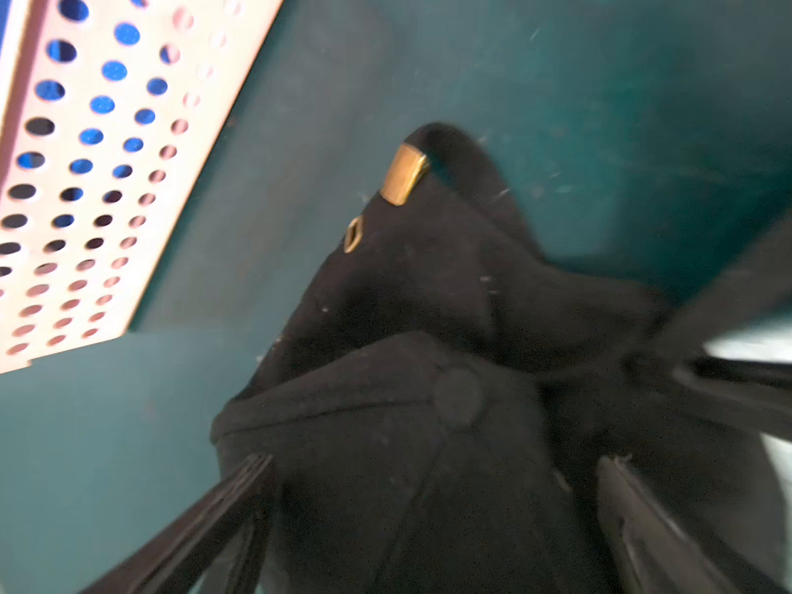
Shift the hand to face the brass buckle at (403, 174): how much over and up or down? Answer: 0.5 inches left / 2.6 inches up
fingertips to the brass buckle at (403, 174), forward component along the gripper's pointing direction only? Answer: 3.1 inches
